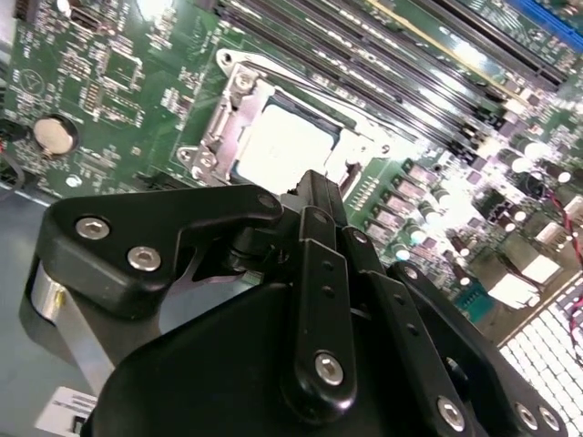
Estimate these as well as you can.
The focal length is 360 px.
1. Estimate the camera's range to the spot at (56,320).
7.6 cm
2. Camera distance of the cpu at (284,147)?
18.9 cm
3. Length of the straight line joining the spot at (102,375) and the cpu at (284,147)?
14.3 cm
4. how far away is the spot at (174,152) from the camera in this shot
20.1 cm
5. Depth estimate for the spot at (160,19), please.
17.1 cm
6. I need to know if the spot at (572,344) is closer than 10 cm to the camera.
no
